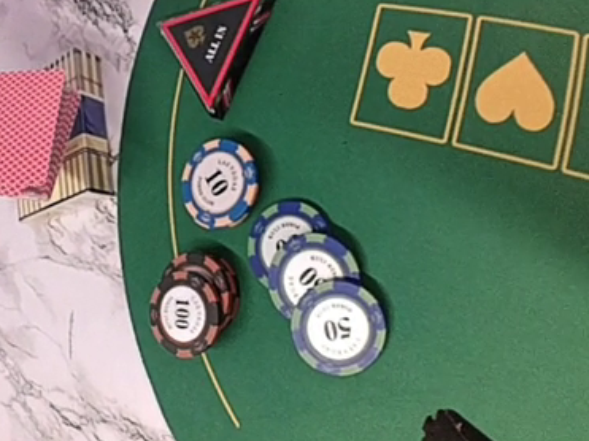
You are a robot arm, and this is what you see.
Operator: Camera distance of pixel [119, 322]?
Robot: About 11.0in.
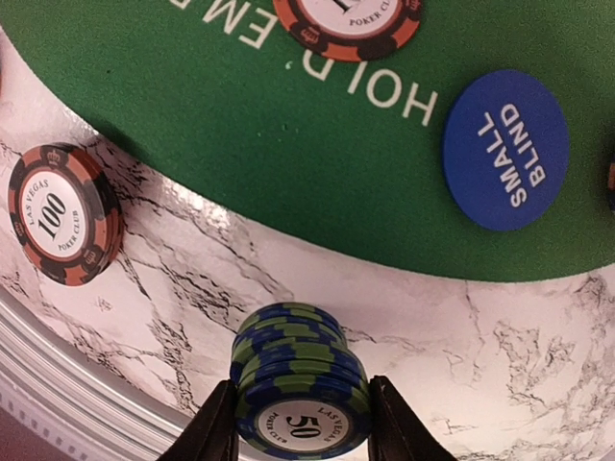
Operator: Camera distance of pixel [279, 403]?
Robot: About 3.0in.
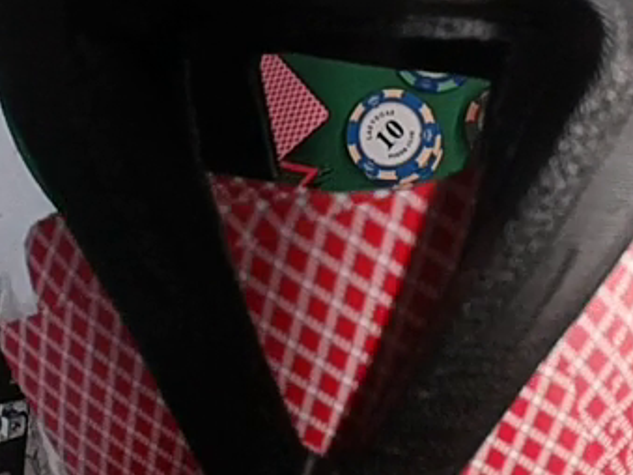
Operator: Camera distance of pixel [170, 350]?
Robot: About 1.9in.
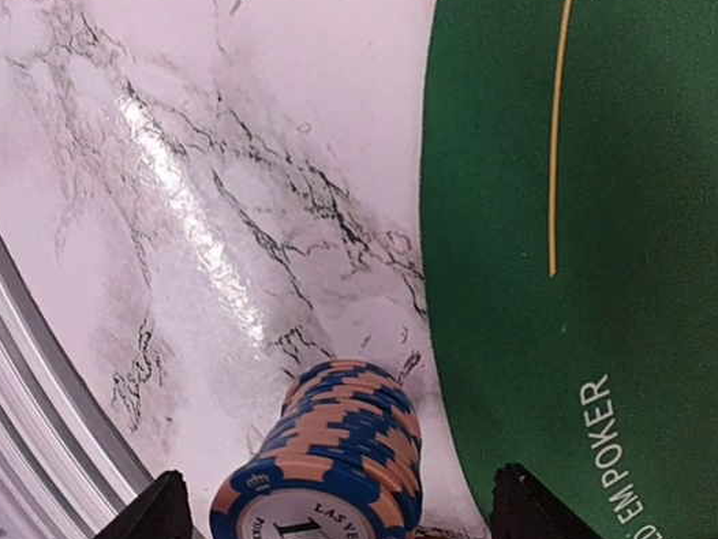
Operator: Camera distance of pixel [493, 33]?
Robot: About 4.6in.
